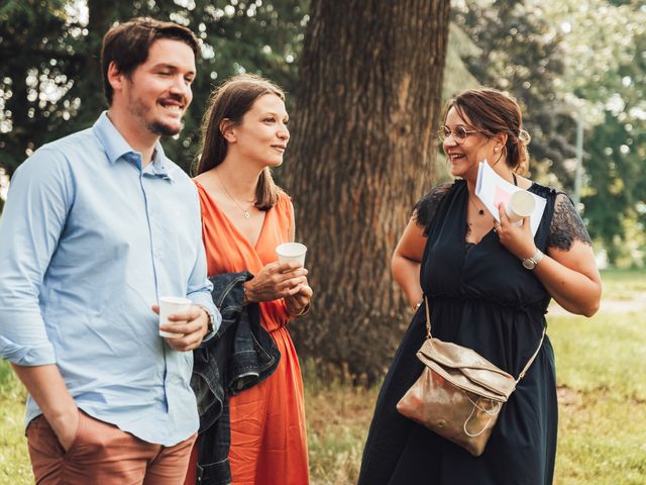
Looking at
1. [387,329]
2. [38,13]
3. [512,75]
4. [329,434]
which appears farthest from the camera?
[512,75]

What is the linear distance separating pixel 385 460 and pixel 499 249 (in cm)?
103

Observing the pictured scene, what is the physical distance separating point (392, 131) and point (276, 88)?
327cm

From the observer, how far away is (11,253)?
207 centimetres

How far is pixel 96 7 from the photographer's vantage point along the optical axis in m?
10.4

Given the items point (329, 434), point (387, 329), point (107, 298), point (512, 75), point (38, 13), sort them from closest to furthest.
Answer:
point (107, 298), point (329, 434), point (387, 329), point (38, 13), point (512, 75)

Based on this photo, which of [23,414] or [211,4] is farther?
[211,4]

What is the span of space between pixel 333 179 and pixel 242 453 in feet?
12.4

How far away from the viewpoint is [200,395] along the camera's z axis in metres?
2.88

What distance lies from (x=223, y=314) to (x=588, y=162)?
38.7 m

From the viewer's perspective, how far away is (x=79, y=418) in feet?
7.04

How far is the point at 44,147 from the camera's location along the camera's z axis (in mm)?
2203

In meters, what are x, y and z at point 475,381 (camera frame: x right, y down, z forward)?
(0.57, 0.52, 2.92)

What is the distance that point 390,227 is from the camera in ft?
21.6

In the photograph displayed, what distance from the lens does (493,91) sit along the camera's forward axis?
3.31 meters

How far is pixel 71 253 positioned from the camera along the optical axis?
2193mm

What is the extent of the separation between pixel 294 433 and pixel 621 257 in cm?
4280

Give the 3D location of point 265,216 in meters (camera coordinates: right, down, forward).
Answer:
(-0.24, -0.11, 3.28)

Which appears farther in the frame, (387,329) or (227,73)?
(227,73)

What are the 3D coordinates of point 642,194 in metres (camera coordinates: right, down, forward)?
(16.48, -2.47, 40.12)

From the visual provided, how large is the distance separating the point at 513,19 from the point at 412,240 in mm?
23888

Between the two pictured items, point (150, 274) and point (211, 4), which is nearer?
point (150, 274)

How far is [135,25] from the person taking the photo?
7.73 feet
